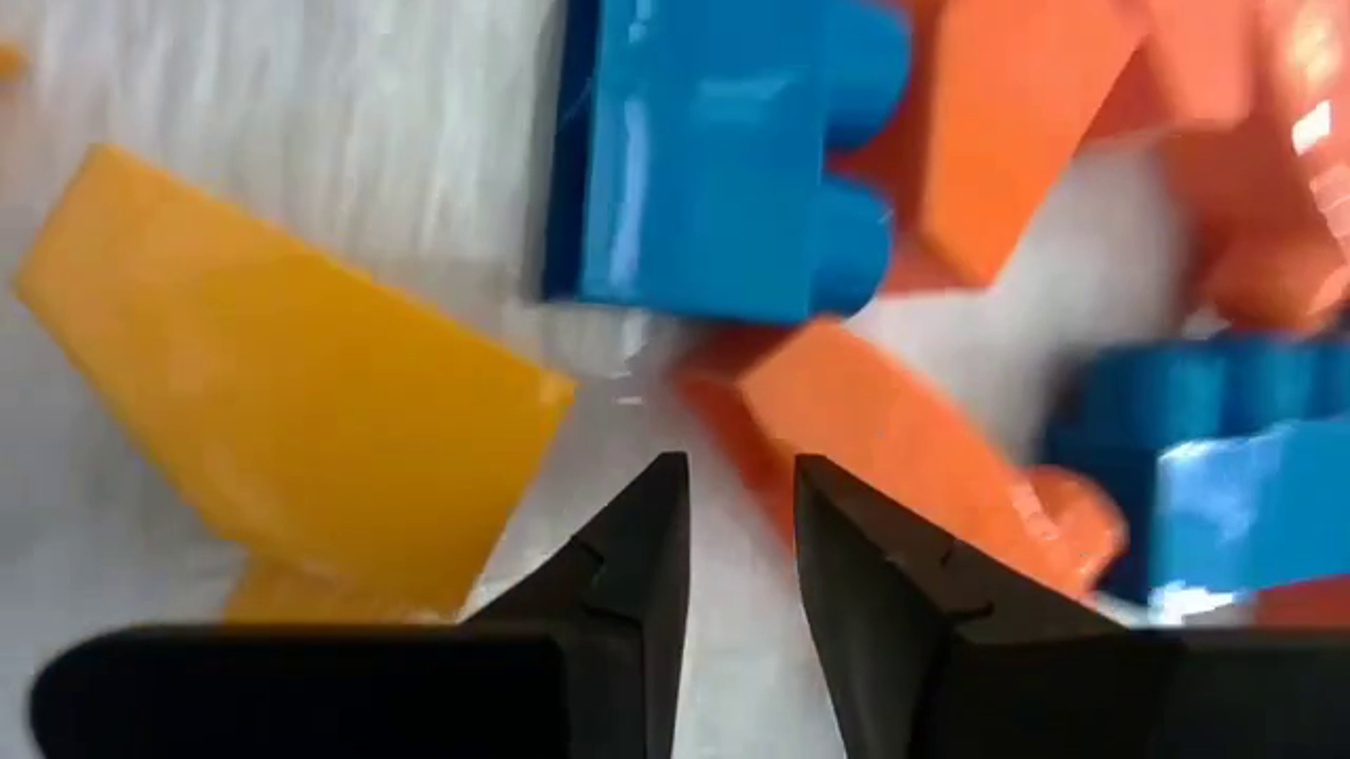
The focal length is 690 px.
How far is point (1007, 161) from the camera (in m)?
0.128
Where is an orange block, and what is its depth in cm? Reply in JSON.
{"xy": [794, 393], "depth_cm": 11.6}
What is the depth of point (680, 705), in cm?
14.4
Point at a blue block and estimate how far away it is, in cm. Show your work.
Position in the image: (1203, 431)
Endpoints: (1197, 342), (1197, 591)
Apparent span = 591 − 342 = 249 px
Physical span ≈ 5.9 cm
Distance from the camera = focal length × physical span / apparent span = 690 × 5.9 / 249 = 16.3 cm
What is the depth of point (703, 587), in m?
0.144
